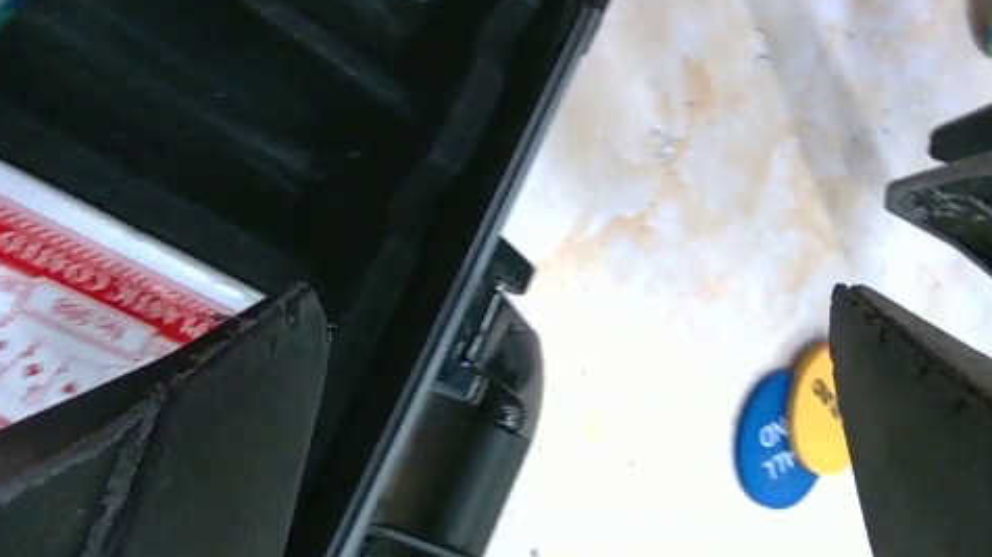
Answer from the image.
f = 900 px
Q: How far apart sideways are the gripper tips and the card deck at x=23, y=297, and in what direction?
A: Left 9.8 cm.
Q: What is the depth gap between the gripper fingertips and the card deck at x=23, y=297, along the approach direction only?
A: 0.6 cm.
